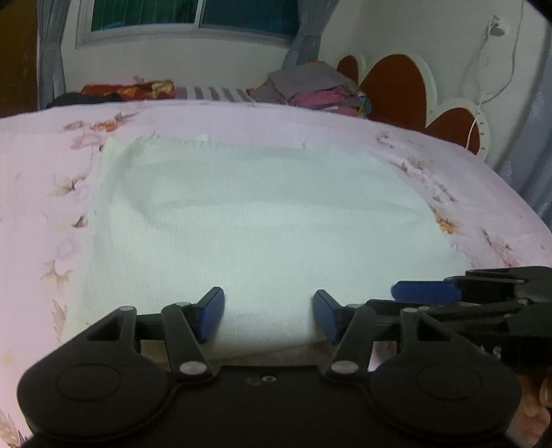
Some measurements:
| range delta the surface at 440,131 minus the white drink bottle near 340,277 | not in the image |
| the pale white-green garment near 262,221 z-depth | 9.1 inches |
